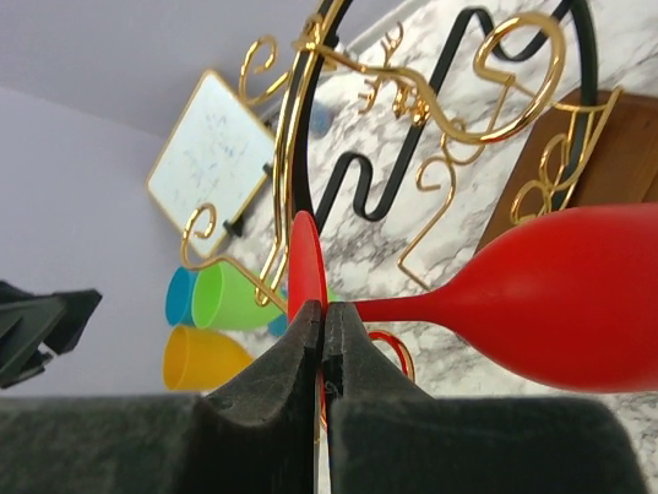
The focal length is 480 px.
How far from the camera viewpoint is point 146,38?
78.4 centimetres

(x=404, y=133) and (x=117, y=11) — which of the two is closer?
(x=404, y=133)

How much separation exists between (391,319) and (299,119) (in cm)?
11.5

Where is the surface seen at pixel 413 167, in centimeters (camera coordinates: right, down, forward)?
(10.3, -9.7, 58.4)

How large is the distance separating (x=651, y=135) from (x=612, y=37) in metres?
0.117

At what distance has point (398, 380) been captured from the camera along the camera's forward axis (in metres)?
0.085

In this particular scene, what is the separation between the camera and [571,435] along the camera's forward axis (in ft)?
0.104

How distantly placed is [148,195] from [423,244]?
672 millimetres

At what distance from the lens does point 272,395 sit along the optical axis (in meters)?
0.078

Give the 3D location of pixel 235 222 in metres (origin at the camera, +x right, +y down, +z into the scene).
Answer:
(-0.171, -0.045, 0.901)

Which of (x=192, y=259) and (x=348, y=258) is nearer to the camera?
(x=348, y=258)

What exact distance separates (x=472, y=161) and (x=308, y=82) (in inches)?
12.20

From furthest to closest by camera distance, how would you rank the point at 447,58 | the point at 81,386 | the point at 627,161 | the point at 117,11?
the point at 81,386, the point at 117,11, the point at 627,161, the point at 447,58

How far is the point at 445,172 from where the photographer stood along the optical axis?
541mm

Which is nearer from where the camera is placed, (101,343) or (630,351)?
(630,351)

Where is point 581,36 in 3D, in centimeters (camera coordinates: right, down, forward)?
(18.5, -15.5, 34.4)

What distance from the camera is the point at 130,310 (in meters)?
0.926

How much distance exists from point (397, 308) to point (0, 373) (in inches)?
14.58

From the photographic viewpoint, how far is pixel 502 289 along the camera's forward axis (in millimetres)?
177

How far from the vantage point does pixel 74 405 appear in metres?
0.035

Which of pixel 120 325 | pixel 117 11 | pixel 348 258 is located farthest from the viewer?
pixel 120 325

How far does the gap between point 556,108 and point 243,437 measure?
0.466 meters

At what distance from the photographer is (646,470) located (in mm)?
327
